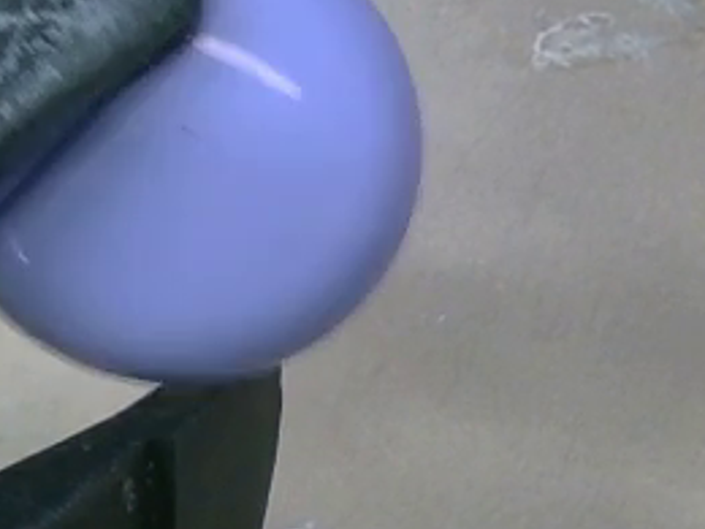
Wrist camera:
how much further is pixel (627, 25) than pixel (248, 335) from the cam
Measure in centimeters. Round it. Say it as you would aloud.

Fifteen centimetres

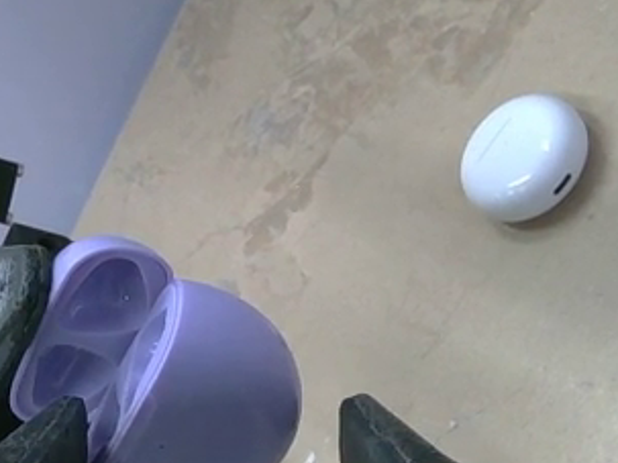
how much further is pixel (188, 215) than pixel (504, 182) from the cam
Measure in centimeters. Round it. Say it as you would aloud.

Twenty-two centimetres

